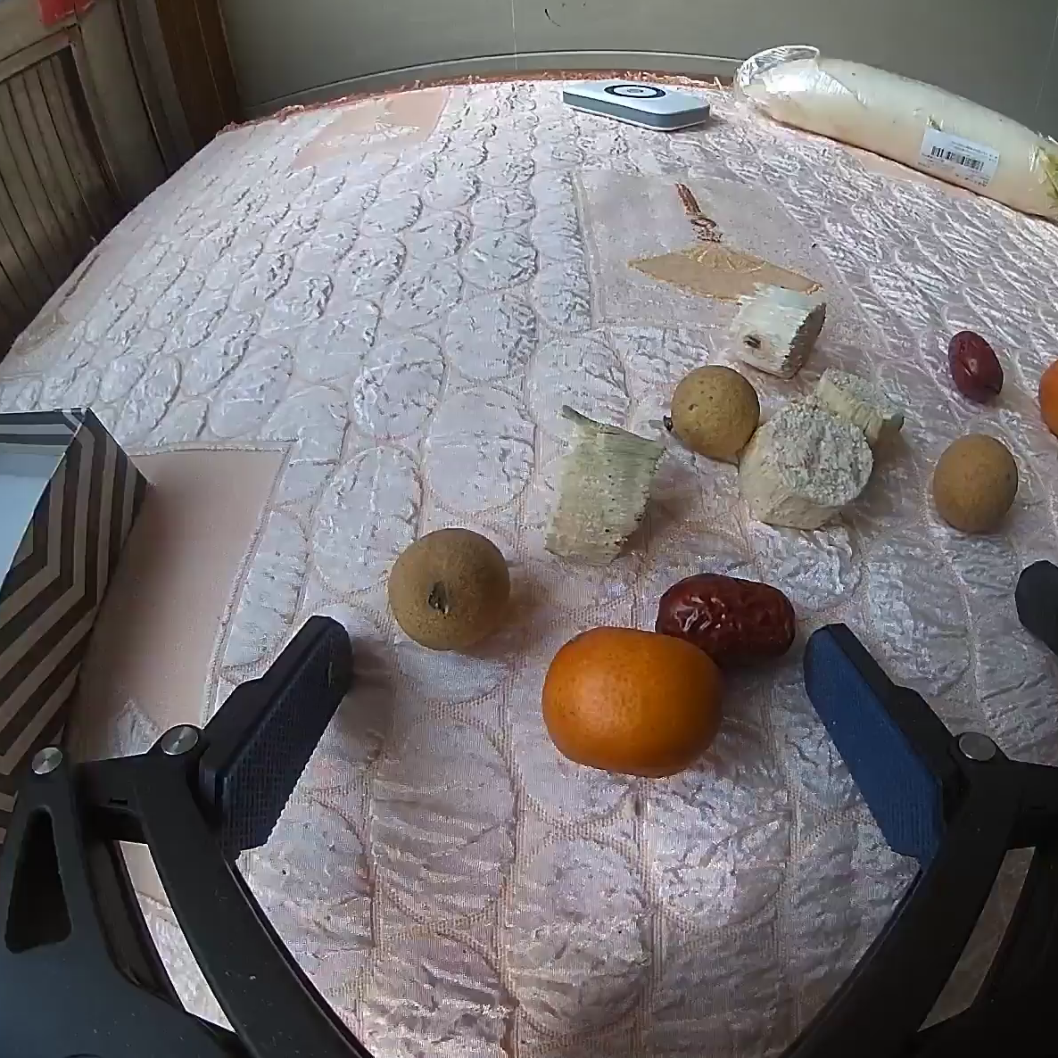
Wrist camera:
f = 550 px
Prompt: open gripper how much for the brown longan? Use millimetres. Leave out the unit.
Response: 25

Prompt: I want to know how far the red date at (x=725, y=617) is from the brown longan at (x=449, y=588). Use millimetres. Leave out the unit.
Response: 54

